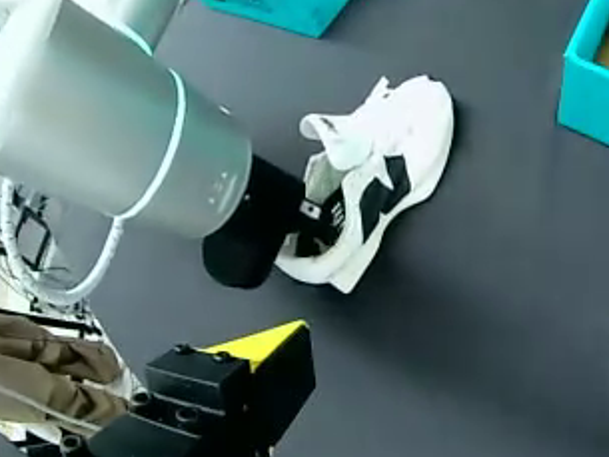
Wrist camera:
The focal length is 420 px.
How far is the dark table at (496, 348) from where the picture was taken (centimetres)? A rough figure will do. Around 42 centimetres
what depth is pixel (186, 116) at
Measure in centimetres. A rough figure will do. Around 24 centimetres
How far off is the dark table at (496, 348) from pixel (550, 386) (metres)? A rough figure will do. Around 0.08 metres
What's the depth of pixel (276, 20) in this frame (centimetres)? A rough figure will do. Around 68 centimetres
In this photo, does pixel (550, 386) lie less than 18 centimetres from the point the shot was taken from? No
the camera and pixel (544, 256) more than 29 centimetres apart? Yes
